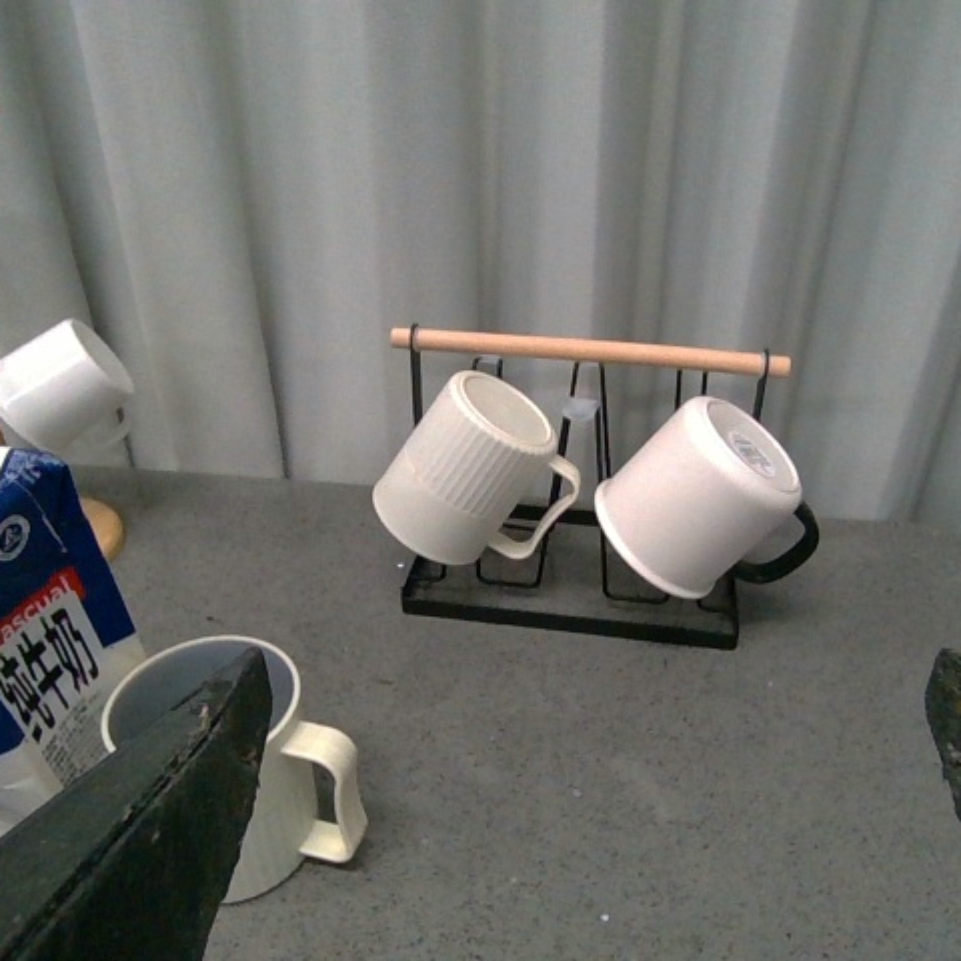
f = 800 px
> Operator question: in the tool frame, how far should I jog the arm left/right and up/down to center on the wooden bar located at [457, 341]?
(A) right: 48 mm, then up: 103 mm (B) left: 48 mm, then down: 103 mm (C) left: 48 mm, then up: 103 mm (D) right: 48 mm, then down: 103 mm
B
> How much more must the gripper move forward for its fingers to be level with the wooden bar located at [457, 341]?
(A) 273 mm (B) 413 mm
B
